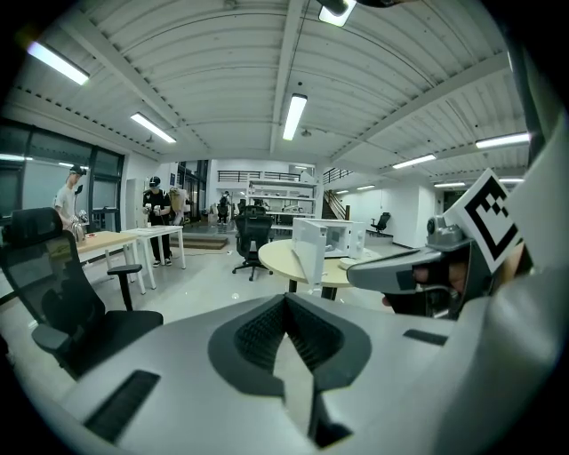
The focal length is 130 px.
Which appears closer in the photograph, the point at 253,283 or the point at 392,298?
the point at 392,298

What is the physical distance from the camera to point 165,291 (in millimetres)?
1350

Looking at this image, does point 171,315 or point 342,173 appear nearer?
point 171,315

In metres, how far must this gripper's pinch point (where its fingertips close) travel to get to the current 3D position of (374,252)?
1.24

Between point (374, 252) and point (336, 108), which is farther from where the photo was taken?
point (336, 108)

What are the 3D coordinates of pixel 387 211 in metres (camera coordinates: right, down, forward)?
(4.503, -0.746, 4.959)

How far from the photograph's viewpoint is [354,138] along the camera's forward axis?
2.44 m

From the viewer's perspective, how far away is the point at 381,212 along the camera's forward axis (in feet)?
16.83

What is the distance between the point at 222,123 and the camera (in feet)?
7.71

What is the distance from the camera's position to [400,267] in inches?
3.83

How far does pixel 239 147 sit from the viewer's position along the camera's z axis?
354.3cm

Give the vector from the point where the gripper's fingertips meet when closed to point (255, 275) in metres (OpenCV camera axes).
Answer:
(-0.459, 0.729, 1.997)

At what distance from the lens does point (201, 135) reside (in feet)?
8.78

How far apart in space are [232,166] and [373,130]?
4.86 metres

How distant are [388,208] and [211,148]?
23.183ft

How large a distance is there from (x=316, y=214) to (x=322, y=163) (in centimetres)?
172.0

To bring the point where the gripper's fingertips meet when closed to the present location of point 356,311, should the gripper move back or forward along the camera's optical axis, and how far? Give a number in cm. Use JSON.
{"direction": "back", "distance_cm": 4.9}

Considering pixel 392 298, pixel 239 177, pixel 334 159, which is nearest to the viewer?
pixel 392 298

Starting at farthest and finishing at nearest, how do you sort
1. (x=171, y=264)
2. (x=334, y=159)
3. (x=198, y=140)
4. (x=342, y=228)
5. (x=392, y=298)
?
1. (x=334, y=159)
2. (x=198, y=140)
3. (x=171, y=264)
4. (x=342, y=228)
5. (x=392, y=298)

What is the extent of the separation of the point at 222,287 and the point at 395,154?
5.13 m

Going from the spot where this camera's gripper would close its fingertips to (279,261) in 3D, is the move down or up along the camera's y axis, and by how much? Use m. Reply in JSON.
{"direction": "down", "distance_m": 0.155}

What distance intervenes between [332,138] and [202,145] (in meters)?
3.49

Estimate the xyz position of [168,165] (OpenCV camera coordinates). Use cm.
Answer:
(-417.4, -228.3, 375.3)

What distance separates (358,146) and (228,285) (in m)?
4.03

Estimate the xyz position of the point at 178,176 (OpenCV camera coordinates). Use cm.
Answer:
(-424.3, -210.5, 443.7)

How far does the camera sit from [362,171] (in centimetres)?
429.0

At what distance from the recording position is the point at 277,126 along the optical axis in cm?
228.2
